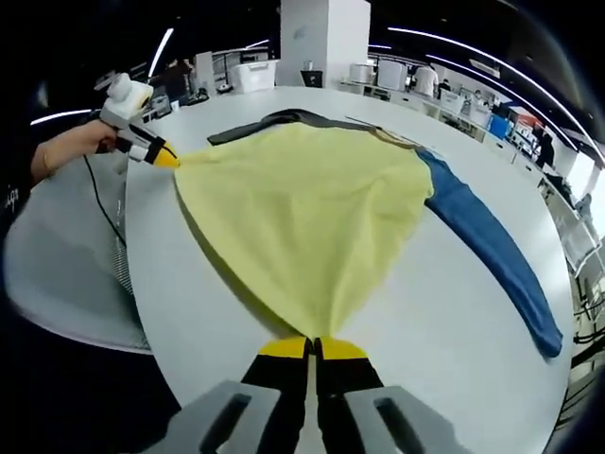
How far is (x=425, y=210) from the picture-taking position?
8.47 inches

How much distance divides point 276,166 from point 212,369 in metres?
0.251

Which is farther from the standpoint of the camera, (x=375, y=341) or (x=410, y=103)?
(x=410, y=103)

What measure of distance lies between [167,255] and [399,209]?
252 millimetres

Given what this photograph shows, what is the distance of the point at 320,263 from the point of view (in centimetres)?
16.1

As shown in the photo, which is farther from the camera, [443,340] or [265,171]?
[265,171]

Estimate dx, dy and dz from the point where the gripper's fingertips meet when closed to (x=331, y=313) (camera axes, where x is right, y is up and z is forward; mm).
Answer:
(4, 7, 5)

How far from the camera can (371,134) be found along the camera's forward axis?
0.368m

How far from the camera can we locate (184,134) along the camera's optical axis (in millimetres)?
437

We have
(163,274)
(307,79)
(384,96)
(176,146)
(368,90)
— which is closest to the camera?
(163,274)

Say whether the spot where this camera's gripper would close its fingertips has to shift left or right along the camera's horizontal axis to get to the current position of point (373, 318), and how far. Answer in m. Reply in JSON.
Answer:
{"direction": "right", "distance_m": 0.035}

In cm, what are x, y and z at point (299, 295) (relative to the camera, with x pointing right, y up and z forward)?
(-0.8, -3.8, 14.3)

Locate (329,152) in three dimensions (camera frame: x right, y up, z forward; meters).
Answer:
(0.031, 0.146, 0.294)

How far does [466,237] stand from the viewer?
0.185 m

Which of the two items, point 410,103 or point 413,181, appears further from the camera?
point 410,103

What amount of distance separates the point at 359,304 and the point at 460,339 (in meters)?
0.096

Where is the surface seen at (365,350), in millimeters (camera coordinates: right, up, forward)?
(37, -72, 117)

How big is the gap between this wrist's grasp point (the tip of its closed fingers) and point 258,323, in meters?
0.048

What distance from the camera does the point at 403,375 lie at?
10.4 centimetres

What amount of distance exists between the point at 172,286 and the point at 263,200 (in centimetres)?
13.1

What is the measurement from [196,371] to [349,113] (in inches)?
26.82

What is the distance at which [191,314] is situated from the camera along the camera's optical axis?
12.9 cm

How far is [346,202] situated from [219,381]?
0.661 ft

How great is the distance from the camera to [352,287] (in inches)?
5.77

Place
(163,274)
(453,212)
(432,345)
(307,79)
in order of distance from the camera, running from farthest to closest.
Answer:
(307,79)
(453,212)
(163,274)
(432,345)

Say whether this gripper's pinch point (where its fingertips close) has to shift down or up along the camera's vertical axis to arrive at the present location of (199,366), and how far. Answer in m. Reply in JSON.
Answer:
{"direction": "down", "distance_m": 0.030}

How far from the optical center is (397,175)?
0.251 metres
